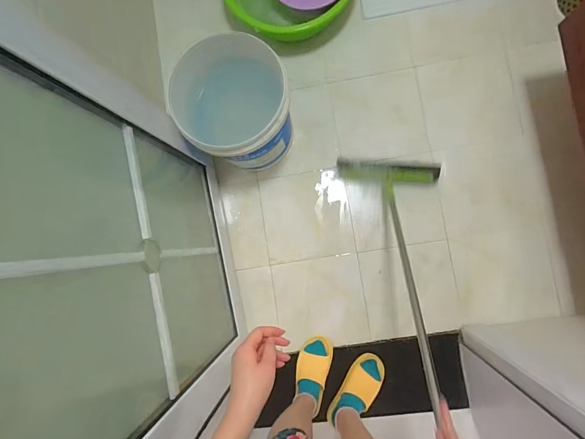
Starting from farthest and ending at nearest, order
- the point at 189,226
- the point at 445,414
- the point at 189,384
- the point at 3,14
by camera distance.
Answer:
the point at 189,226 → the point at 189,384 → the point at 445,414 → the point at 3,14

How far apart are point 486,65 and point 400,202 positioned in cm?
54.8

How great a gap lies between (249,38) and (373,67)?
1.494 feet

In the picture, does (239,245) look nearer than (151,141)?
No

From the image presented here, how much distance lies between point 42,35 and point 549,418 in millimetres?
1135

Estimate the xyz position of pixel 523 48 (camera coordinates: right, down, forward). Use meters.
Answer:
(0.752, -0.556, 1.146)

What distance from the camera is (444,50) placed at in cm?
118.2

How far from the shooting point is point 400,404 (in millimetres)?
1109

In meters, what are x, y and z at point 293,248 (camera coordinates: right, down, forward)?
(0.003, 0.100, 1.203)

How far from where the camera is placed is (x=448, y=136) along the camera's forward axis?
3.786 ft

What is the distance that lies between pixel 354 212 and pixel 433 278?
1.073 ft

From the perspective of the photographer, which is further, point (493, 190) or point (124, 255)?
point (493, 190)

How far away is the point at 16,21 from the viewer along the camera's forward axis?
0.52m

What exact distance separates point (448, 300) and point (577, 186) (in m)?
0.53

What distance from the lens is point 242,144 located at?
2.832ft

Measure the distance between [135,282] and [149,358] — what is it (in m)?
0.20

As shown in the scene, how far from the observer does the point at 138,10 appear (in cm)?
124.0

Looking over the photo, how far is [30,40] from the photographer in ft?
1.74

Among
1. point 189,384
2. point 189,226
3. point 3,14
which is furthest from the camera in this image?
point 189,226

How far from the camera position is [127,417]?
81.4 cm

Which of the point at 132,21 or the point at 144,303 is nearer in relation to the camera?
the point at 144,303

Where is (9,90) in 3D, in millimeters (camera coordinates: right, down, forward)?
(-427, -194, 530)

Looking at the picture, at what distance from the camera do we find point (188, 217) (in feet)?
3.29
